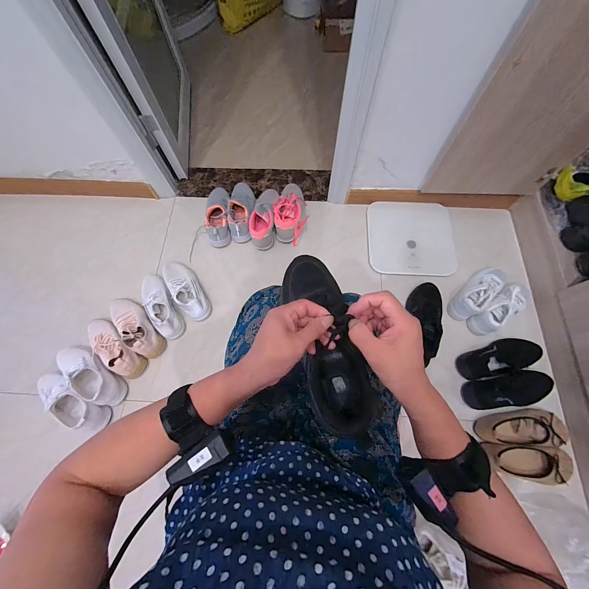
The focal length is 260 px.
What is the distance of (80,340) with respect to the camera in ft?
3.108

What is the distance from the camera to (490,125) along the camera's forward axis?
0.683m

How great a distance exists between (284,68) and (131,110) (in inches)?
37.86

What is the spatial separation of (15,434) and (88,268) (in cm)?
58.9

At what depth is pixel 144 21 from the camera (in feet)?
2.939

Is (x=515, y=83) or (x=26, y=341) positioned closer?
(x=515, y=83)

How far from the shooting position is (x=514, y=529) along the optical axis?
269 mm

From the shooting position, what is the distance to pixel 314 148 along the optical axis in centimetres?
113.8

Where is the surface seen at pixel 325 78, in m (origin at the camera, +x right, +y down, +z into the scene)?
(0.150, -1.055, 1.284)

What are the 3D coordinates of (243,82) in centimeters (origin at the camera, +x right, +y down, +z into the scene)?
(-26.3, -108.9, 135.5)

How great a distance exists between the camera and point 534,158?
79.9cm

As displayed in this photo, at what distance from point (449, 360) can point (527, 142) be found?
2.181 feet

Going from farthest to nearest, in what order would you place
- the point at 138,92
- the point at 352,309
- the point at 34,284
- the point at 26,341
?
the point at 34,284, the point at 26,341, the point at 138,92, the point at 352,309

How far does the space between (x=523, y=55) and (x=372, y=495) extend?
0.865m

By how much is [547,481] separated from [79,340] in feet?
4.920

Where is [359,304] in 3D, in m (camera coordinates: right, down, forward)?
(0.076, 0.011, 0.314)

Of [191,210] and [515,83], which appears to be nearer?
[515,83]

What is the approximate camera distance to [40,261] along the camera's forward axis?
102.0cm

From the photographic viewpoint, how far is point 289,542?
258mm

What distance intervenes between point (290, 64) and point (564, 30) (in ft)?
4.044

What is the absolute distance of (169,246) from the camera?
0.982 m

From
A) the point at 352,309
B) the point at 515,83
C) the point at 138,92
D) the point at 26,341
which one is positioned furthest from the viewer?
the point at 26,341
